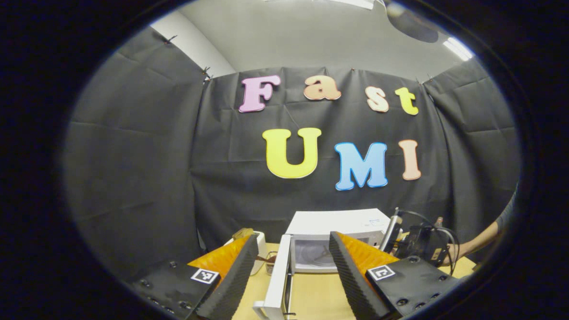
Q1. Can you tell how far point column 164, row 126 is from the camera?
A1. 65.7 cm

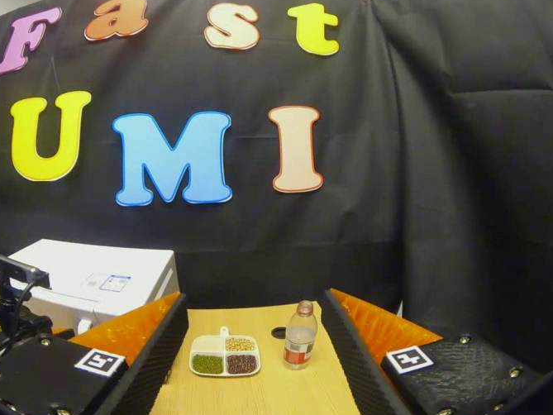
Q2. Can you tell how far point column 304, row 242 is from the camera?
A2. 77.1 cm

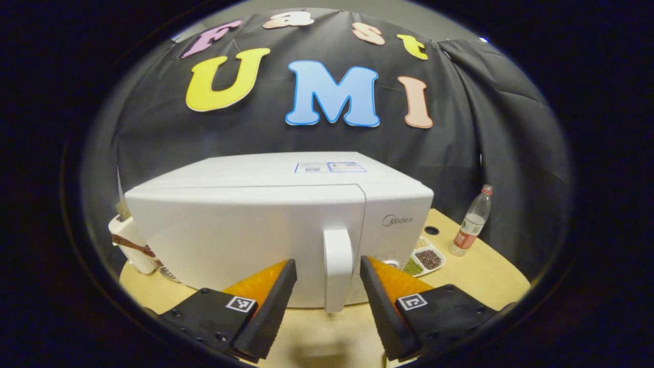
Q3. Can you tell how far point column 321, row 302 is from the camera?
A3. 18.1 cm

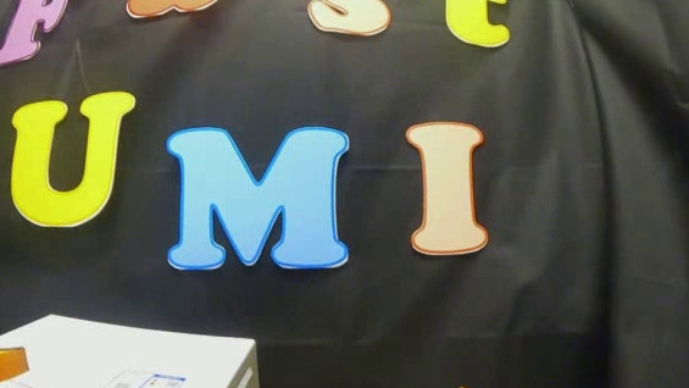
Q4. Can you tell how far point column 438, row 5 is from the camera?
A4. 74.0 cm

